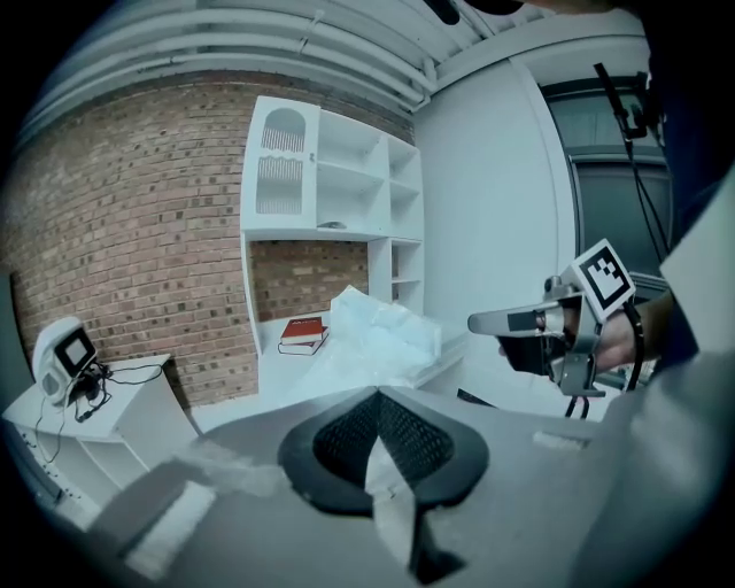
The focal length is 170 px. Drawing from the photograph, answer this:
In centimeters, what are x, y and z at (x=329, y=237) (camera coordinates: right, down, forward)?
(-22.6, -31.8, 88.2)

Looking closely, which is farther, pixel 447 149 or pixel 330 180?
pixel 447 149

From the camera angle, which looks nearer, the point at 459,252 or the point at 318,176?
the point at 318,176

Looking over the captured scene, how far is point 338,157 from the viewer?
897mm

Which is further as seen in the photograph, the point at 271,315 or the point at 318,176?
the point at 271,315

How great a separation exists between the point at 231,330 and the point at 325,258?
0.688 meters

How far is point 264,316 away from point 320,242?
0.546 metres

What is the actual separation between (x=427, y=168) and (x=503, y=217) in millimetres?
761

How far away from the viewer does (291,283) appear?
949 mm

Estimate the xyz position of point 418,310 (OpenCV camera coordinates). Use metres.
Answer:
(0.326, 0.097, 1.172)

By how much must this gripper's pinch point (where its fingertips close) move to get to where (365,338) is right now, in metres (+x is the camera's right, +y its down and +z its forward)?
(-0.012, -0.024, 0.011)

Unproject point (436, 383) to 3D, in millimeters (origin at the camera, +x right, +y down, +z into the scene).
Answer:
(384, 507, 920)

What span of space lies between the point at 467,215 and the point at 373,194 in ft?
2.158

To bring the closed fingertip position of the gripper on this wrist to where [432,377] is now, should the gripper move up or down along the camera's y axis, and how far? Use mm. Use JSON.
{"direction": "down", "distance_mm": 310}

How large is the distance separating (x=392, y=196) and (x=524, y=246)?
0.883m

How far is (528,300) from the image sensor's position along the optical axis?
2.675 feet

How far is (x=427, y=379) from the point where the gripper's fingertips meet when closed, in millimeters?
711

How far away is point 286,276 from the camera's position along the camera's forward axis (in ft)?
3.049

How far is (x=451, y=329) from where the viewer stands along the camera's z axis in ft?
2.962

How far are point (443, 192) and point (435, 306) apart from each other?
2.959 ft

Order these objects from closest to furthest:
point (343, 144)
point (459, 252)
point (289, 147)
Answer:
1. point (289, 147)
2. point (343, 144)
3. point (459, 252)

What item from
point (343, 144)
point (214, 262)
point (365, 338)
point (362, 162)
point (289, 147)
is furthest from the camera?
point (362, 162)

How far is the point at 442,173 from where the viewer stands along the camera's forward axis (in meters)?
1.115

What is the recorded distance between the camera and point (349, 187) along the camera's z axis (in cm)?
93.2

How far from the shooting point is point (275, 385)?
469 mm

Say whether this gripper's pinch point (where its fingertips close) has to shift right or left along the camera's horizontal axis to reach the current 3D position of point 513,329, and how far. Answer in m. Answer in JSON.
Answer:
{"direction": "right", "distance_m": 0.138}

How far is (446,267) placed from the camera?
1.249 meters
